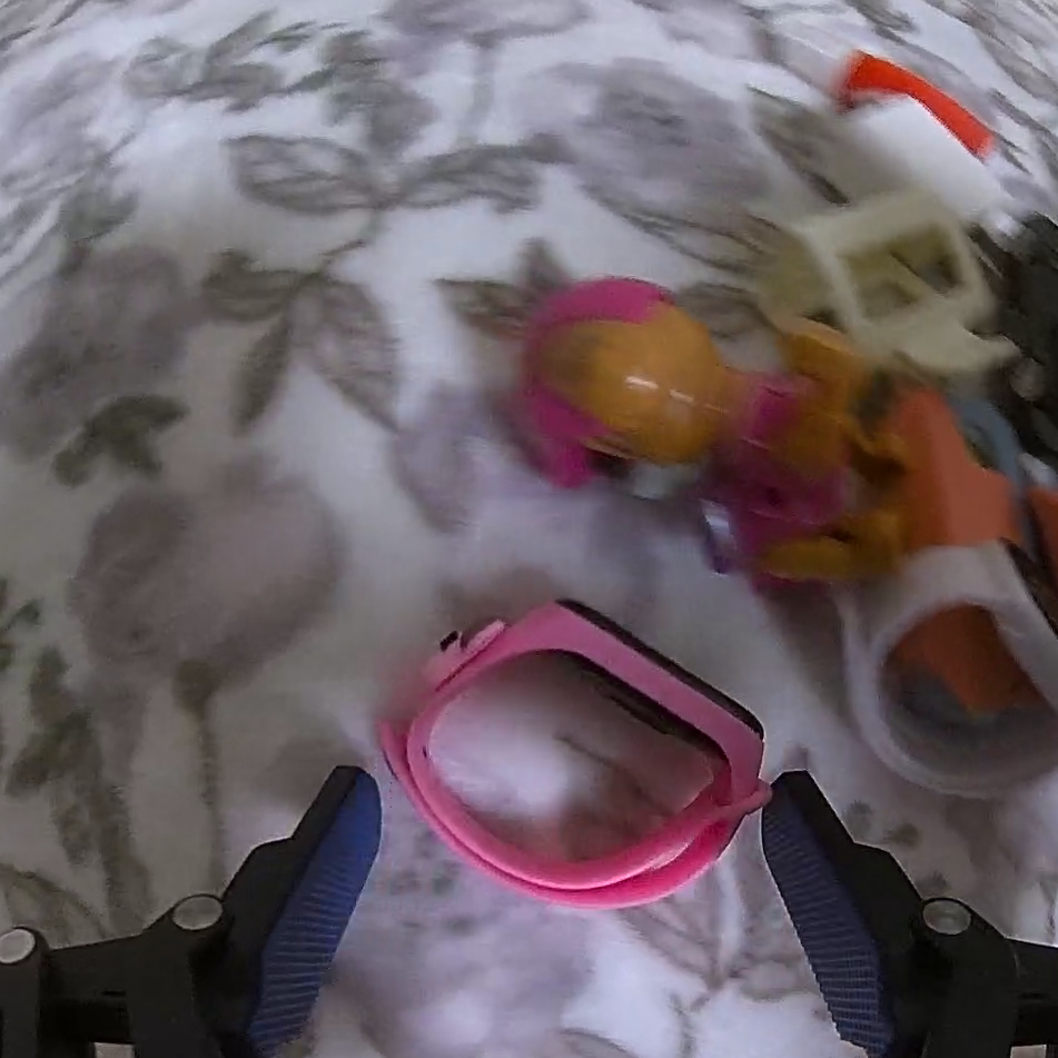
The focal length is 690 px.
### Give your best guess for how wide the pink wristband watch near (648, 683) is. (in centimeters) Leave out the unit.
6.2

### How distant is the pink wristband watch near (648, 683) from the flowered bedspread near (85, 442) in centimeters? Leave out the unit.
14.0

### what is distance of the flowered bedspread near (85, 442) to the camera
(in centimeters) Leave out the unit.
13.2

### Please report the distance between the lens and the pink wristband watch near (648, 683). (in centimeters) Leave out the unit.
10.8

